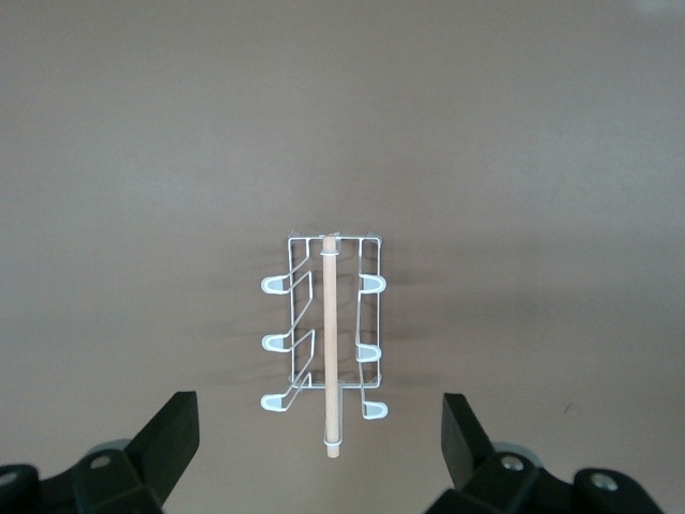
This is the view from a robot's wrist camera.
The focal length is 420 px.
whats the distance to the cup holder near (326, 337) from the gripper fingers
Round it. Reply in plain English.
Straight-line range from the fingertips to the cup holder near (326, 337): 28 cm.
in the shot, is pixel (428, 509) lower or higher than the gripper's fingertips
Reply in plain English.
In the shot, pixel (428, 509) appears lower than the gripper's fingertips.
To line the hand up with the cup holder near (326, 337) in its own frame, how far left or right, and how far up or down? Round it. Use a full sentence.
The sideways and vertical offset from the gripper's axis to the cup holder near (326, 337) is 1 cm left and 4 cm down.
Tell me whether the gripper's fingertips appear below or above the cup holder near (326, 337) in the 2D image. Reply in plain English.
The gripper's fingertips appear below the cup holder near (326, 337) in the 2D image.
